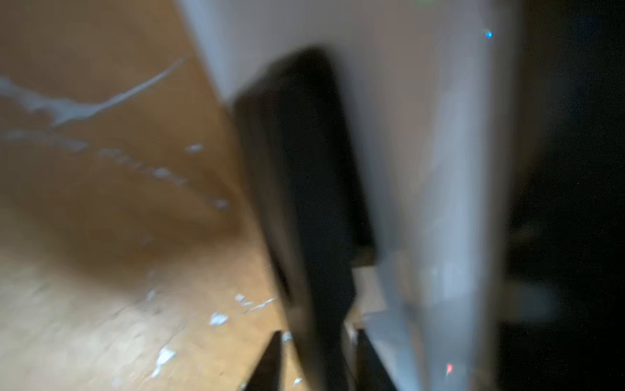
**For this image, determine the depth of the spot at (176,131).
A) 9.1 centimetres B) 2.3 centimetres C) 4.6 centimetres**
A

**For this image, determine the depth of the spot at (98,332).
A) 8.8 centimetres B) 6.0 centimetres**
A

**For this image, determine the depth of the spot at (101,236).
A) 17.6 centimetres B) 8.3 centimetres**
B

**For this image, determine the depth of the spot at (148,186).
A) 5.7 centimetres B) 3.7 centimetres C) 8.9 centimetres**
C

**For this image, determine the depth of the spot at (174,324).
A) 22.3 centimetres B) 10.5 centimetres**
B

